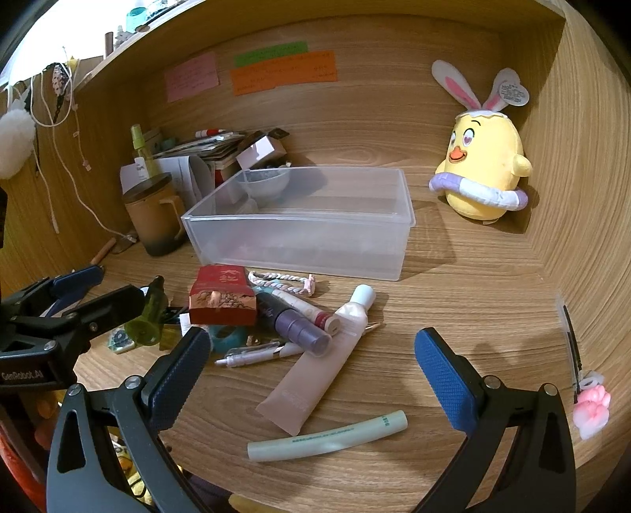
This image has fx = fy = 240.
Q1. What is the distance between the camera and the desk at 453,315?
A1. 8.0 inches

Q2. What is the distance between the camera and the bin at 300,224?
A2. 9.1 inches

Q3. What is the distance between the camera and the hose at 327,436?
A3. 5.0 inches

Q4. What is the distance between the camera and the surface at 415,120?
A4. 14.0 inches

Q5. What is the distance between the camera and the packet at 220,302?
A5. 7.0 inches

